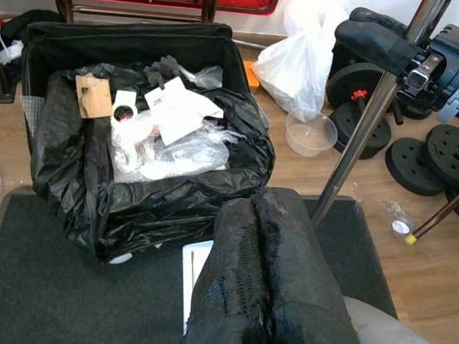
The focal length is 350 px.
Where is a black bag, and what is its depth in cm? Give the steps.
Location: (115, 219)
Edges: (30, 147), (260, 119)
Size in the image = √((260 - 30)² + (147 - 119)²) = 232 px
Actual size ≈ 46.9 cm
Depth = focal length · actual size / size in the image = 350 · 46.9 / 232 = 70.8 cm
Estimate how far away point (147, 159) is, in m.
0.75
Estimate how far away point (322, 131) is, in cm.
113.6
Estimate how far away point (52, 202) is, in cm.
61.5
